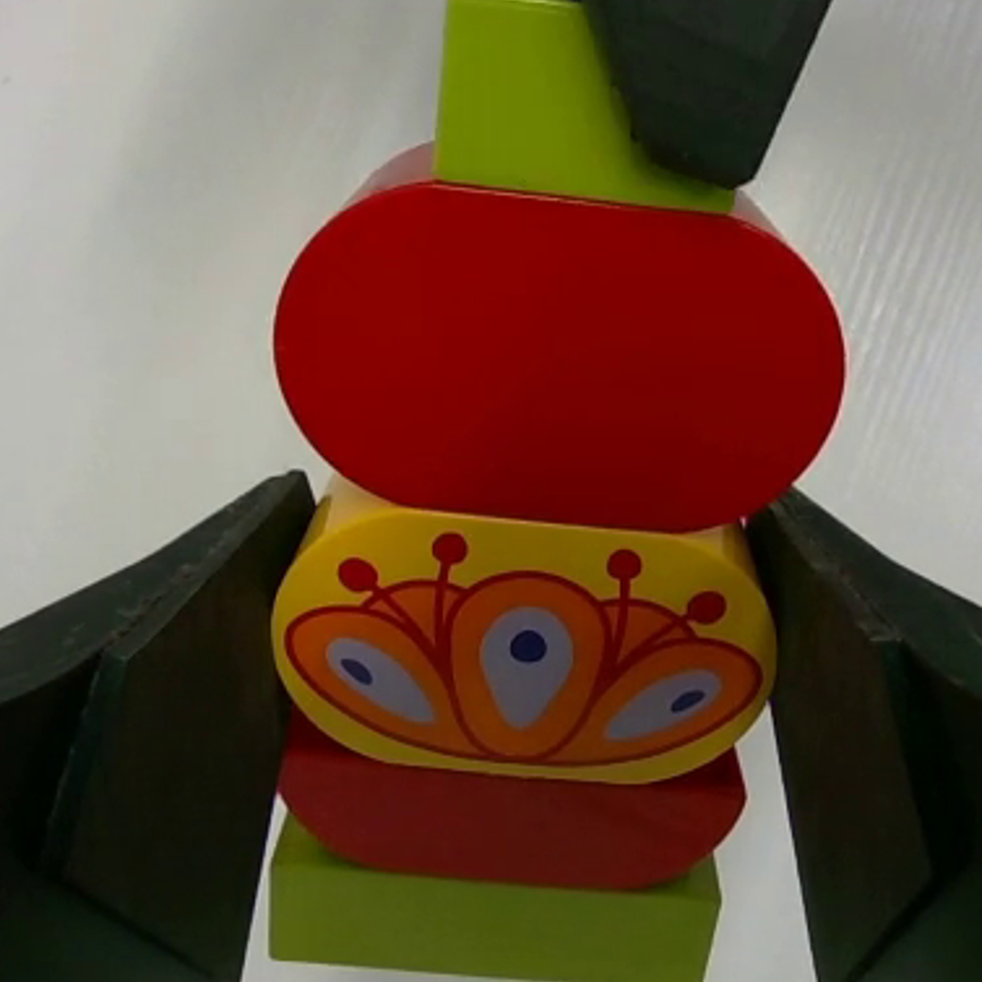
Prompt: Which way, right or left in the image, would the red oval block near (x=501, y=352) be shoved if the lime green block near (x=334, y=910) were pushed straight into it?
Response: Right.

Prompt: If the red oval block near (x=501, y=352) tows the lime green block near (x=334, y=910) behind it, which way is the pair heading in the image, right or left?
Response: Right.

